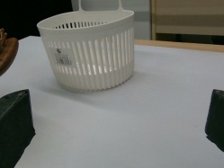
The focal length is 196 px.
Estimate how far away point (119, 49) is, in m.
0.278
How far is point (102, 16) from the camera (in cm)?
34.5
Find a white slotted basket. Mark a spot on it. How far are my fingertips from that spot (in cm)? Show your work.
Where the fingertips would meet: at (116, 96), depth ≈ 11.2 cm
White slotted basket: at (91, 54), depth ≈ 27.1 cm
Forward = object depth - fingertip depth = 27.1 - 11.2 = 15.9 cm
Right of the fingertips ≈ -2.2 cm
Down from the fingertips ≈ -4.9 cm
Distance = √(forward² + right² + down²) = √(15.9² + (-2.2)² + (-4.9)²) = 16.8 cm
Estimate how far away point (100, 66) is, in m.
0.282
